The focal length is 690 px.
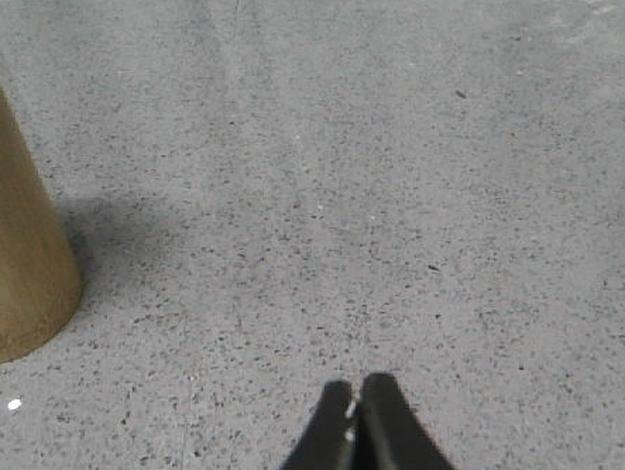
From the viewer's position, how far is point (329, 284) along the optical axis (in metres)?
0.365

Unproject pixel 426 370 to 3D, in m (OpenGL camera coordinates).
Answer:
(0.054, -0.063, -0.322)

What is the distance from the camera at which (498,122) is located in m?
0.464

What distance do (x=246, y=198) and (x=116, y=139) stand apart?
11.1 centimetres

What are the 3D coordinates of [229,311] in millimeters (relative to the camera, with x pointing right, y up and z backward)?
(-42, -39, -356)

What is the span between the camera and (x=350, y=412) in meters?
0.098

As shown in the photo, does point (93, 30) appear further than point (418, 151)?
Yes

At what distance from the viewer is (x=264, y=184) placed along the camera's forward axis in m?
0.430

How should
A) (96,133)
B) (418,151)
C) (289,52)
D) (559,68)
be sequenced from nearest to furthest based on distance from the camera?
(418,151) < (96,133) < (559,68) < (289,52)

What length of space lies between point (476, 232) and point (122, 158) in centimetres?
22.9

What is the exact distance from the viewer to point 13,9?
0.619m

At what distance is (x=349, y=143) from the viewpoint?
456 millimetres

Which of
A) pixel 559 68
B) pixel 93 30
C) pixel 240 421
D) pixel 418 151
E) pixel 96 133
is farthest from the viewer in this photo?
pixel 93 30

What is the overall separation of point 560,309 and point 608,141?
155 millimetres

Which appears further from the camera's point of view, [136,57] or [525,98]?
[136,57]

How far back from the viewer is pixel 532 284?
35.6 centimetres

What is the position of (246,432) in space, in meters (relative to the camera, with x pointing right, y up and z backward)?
(-0.029, -0.086, -0.305)

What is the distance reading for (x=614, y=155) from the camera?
1.414 ft

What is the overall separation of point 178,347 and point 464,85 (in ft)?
0.944

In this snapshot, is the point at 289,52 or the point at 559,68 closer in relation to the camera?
the point at 559,68

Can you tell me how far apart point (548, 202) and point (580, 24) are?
0.230 meters

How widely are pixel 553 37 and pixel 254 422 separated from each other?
1.310 feet

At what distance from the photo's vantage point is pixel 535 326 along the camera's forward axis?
33.6 cm
